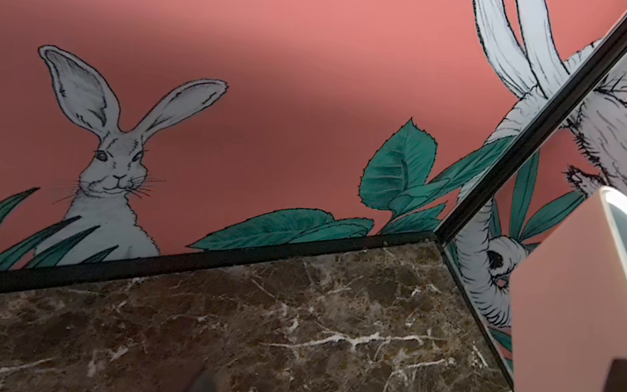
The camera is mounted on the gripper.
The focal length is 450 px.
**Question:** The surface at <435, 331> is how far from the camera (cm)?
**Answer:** 79.5 cm

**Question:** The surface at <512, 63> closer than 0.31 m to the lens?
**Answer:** No

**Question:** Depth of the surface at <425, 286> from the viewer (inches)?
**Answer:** 33.5 in

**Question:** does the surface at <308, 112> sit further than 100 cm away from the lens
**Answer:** No

